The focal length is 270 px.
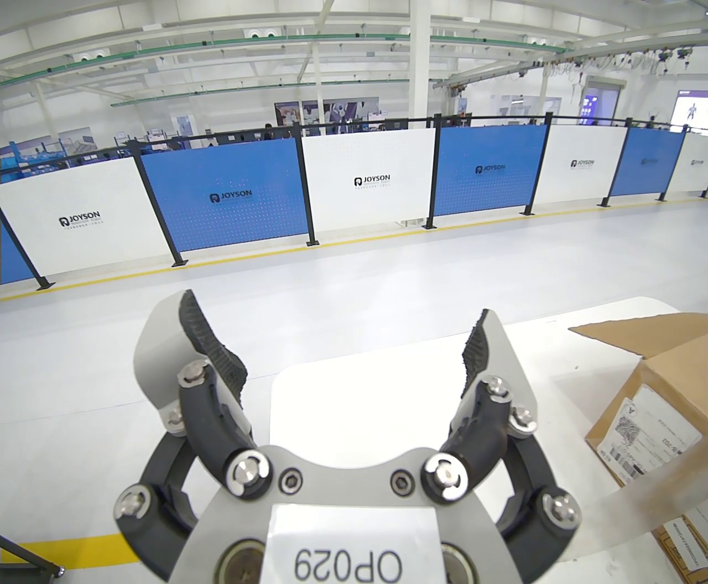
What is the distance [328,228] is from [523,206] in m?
2.479

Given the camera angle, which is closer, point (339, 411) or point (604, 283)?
point (339, 411)

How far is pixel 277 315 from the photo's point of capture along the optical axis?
1.803 metres

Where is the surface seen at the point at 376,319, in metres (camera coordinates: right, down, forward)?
(0.212, 0.134, 1.696)

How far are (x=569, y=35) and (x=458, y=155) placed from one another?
26.688 ft

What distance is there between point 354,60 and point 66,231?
8.749m

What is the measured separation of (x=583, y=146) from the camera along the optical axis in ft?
9.635

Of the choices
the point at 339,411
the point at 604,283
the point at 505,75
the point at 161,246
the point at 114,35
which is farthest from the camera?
the point at 505,75

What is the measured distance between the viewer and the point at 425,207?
116.02 inches

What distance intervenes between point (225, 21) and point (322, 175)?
644.9 centimetres

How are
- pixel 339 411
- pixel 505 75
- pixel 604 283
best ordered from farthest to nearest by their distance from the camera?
pixel 505 75, pixel 604 283, pixel 339 411

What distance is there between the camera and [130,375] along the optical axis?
143.2cm

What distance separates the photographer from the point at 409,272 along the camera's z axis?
217.7cm

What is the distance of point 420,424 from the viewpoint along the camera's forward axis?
0.407 m

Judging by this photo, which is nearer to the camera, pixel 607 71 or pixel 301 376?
pixel 301 376

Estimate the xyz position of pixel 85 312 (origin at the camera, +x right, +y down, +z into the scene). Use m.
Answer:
(-2.070, 0.110, 2.014)

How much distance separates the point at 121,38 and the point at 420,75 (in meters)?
7.344

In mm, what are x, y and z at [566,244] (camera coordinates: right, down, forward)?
(2129, -513, 2428)

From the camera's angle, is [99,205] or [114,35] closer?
[99,205]

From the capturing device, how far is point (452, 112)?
836.3cm

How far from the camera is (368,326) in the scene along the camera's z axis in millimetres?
1646

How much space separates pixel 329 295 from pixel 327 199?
123.1 centimetres

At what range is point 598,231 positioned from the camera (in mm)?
2660
